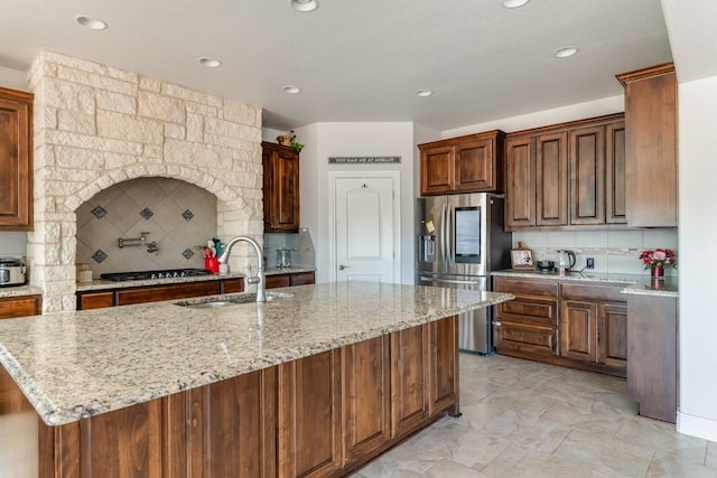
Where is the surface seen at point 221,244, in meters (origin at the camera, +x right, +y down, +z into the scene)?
(-1.51, 0.06, 4.62)

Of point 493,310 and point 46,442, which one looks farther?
point 493,310

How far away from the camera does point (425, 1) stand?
97.2 inches

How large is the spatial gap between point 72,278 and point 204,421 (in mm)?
2339

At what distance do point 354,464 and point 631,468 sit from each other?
1.48 metres

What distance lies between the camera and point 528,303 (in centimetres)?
419

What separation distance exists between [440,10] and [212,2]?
1.36 meters

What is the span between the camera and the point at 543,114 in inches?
184

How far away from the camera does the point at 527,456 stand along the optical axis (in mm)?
2391

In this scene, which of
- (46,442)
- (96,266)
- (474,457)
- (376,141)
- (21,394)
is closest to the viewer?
(46,442)

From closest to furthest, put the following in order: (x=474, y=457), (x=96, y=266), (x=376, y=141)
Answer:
(x=474, y=457) → (x=96, y=266) → (x=376, y=141)

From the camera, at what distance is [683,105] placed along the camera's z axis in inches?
103

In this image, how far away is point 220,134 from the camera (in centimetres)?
411

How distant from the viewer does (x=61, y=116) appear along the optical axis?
123 inches

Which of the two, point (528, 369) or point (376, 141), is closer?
point (528, 369)

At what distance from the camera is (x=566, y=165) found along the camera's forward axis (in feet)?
13.6

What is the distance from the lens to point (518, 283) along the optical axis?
14.0ft

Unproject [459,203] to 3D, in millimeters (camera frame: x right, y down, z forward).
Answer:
(1108, -392, 4590)

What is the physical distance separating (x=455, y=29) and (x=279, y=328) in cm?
229

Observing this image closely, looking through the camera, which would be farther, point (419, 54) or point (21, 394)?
point (419, 54)

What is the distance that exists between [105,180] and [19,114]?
74 centimetres

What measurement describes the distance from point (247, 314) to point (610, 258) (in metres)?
3.77

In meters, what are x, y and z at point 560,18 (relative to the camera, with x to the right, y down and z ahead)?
(1.27, -1.38, 2.63)
